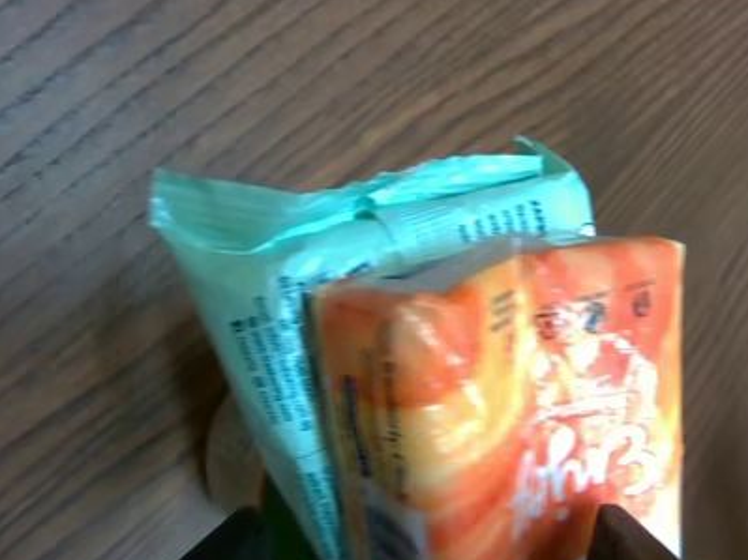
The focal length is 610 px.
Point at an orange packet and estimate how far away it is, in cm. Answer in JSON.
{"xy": [501, 366], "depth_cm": 7.9}
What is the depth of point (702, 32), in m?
0.307
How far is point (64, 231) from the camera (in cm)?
16.6
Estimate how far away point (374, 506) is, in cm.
8.2
